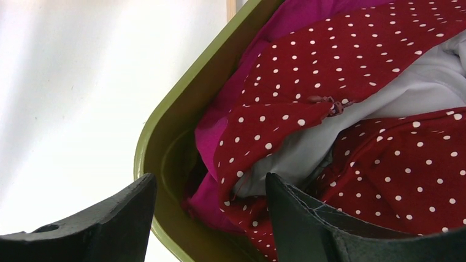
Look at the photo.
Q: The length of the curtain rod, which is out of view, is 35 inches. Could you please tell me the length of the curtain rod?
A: The curtain rod is 35 inches long.
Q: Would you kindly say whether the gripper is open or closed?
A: The gripper is open.
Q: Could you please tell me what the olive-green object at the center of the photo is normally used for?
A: It is a container, normally used for holding or storing things.
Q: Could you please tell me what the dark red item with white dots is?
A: A piece of polka-dot fabric
Q: Depth estimate for the spot at (346, 73), please.
A: approx. 6.1 inches
